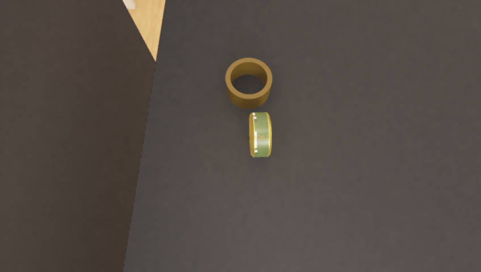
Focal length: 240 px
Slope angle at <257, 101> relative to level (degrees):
90°
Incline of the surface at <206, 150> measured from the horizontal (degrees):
0°
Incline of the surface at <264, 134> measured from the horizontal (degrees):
17°
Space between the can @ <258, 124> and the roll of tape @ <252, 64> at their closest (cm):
3.1cm
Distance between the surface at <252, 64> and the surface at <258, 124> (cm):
16.0cm
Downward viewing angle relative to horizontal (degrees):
72°
